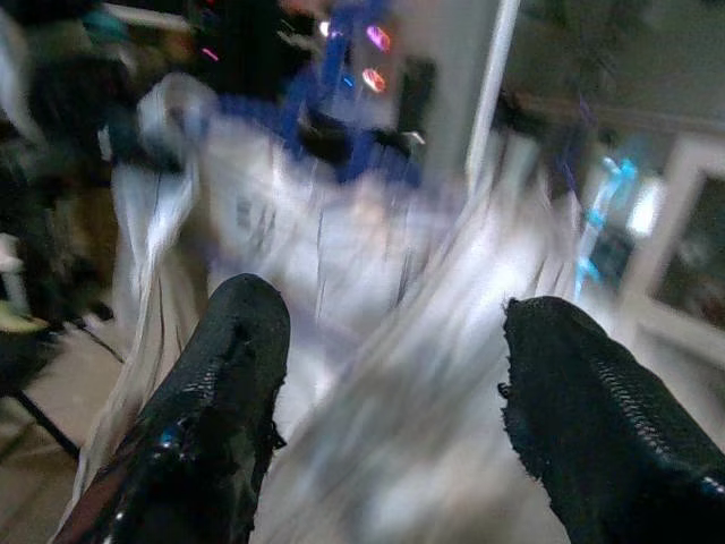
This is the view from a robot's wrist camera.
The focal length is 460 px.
What's the depth to the point at (211,307)?
a: 8 cm
b: 2 cm
c: 4 cm
Answer:
a
What's the depth to the point at (542,449)?
a: 8 cm
b: 3 cm
c: 5 cm
d: 2 cm
Answer:
a
What's the depth to the point at (564,373)?
a: 13 cm
b: 7 cm
Answer:
b
What's the depth to the point at (655,418)?
a: 12 cm
b: 24 cm
c: 6 cm
Answer:
c
What's the depth to the point at (15,365)?
a: 158 cm
b: 86 cm
Answer:
b
What's the depth to the point at (534,460)?
a: 8 cm
b: 12 cm
Answer:
a
